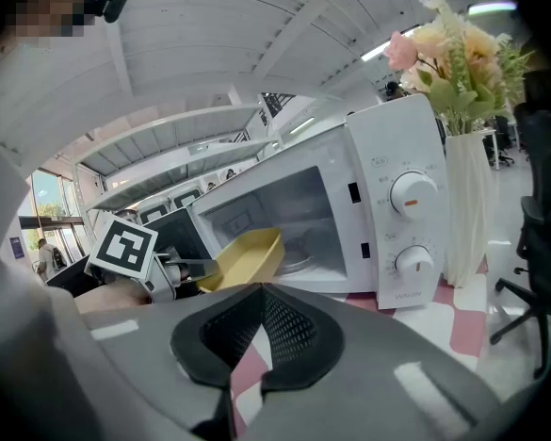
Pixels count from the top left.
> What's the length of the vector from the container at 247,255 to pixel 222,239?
Around 4.2 inches.
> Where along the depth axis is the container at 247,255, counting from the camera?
Roughly 11.6 inches.
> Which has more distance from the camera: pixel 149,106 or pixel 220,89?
Pixel 220,89, by depth.
